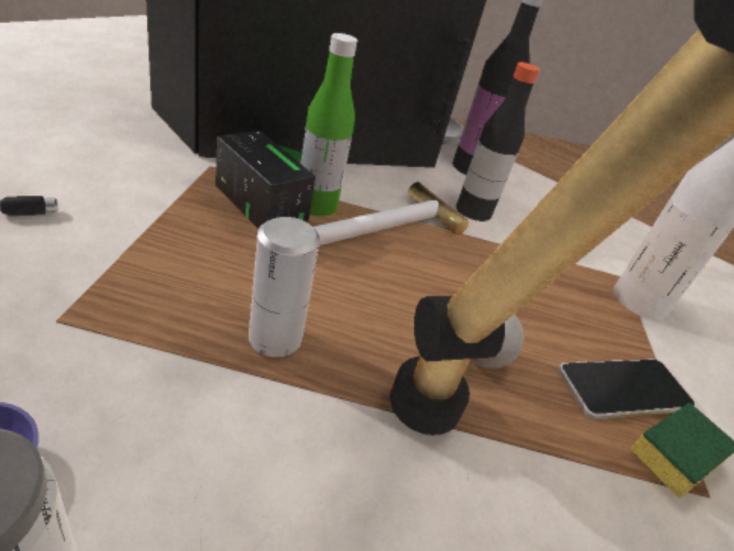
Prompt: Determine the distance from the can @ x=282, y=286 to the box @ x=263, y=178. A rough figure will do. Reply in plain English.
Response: Somewhere around 22cm.

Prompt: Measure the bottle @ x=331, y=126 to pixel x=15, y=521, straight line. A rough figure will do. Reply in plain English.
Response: About 50cm apart.

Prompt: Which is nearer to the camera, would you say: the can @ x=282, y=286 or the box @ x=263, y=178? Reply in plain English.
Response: Should be the can.

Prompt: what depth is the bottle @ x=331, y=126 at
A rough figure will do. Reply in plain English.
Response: Looks like 63cm.

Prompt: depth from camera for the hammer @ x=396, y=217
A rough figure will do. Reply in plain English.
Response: 71cm from the camera.

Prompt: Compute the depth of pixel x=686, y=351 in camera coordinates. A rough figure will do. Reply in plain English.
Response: 64cm from the camera.

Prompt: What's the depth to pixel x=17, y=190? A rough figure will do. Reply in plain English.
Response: 63cm from the camera.

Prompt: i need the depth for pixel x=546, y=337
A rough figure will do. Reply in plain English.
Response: 61cm, roughly.

